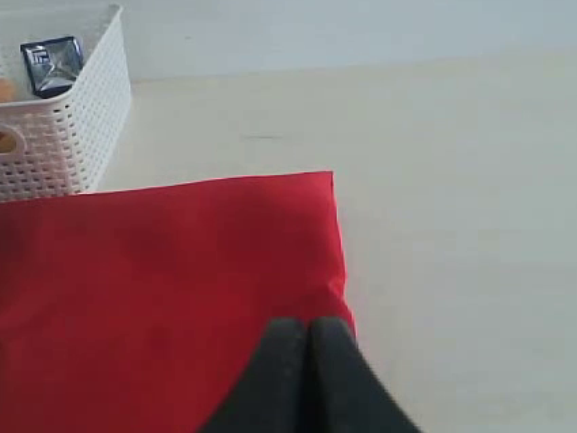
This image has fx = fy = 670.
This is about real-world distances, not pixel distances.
What is the Euclidean distance between point x=3, y=432 and point x=409, y=325?
=> 21 cm.
What is the depth value of point x=3, y=432?
=> 33 cm.
depth of point x=132, y=187 relative to point x=409, y=325, how much more
=> 14 cm.
How far is point x=391, y=392 from where the picture was taken?
=> 34 cm.
Can you see whether point x=117, y=307 or point x=238, y=18 is farther from the camera?
=> Point x=238, y=18.
Distance of point x=258, y=205 from the lens?
=> 44 cm.
